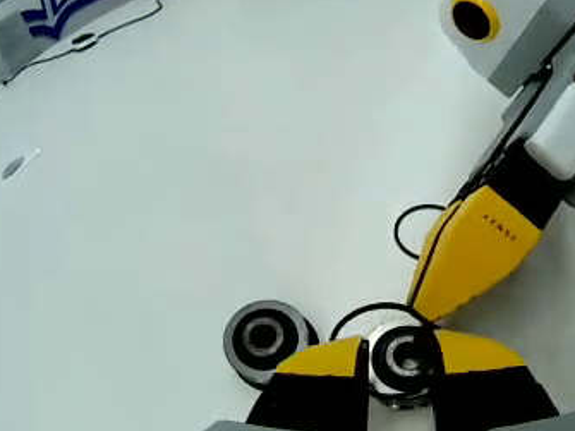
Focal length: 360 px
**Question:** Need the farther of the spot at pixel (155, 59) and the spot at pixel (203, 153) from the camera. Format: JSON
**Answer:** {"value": "spot at pixel (155, 59)"}

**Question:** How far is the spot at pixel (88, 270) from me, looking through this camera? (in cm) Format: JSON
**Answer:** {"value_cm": 23.6}

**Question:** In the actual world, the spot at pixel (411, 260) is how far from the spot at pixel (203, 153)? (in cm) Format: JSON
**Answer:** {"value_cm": 19.1}

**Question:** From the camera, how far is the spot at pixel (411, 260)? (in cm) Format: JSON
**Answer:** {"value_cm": 19.6}

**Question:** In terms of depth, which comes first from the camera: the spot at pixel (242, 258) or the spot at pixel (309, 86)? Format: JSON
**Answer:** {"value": "spot at pixel (242, 258)"}

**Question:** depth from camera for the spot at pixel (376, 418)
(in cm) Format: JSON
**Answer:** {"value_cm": 14.4}

